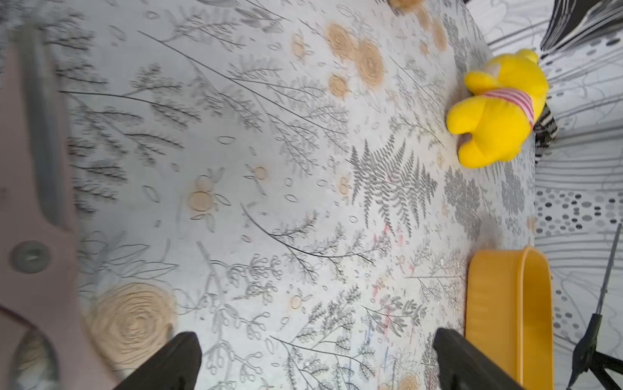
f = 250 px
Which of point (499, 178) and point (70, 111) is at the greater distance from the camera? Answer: point (499, 178)
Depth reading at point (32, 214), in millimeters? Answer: 100 mm
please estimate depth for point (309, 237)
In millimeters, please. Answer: 195 mm
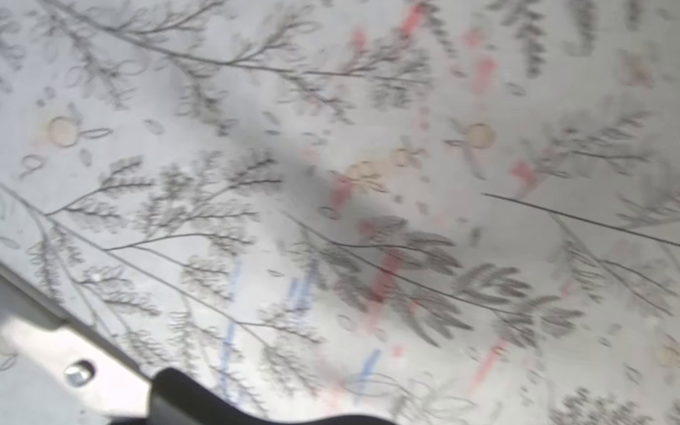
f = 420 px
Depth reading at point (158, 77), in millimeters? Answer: 152 mm
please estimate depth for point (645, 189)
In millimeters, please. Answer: 134 mm
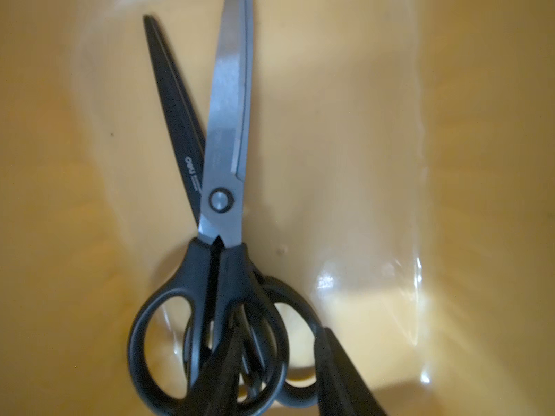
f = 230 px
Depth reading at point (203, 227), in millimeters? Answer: 90 mm
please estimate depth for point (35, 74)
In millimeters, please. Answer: 76 mm
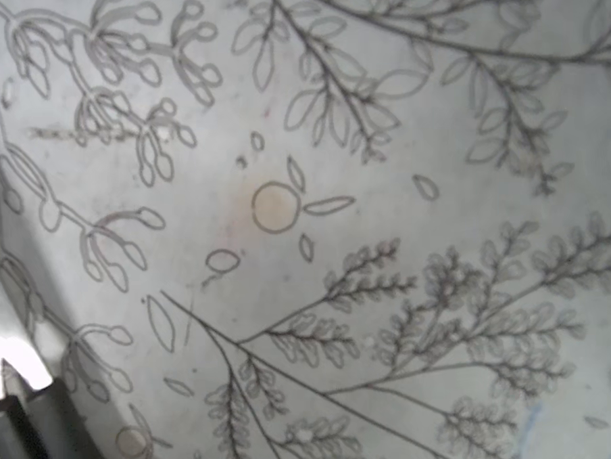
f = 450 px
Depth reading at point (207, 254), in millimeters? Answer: 87 mm
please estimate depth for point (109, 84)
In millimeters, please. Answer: 81 mm
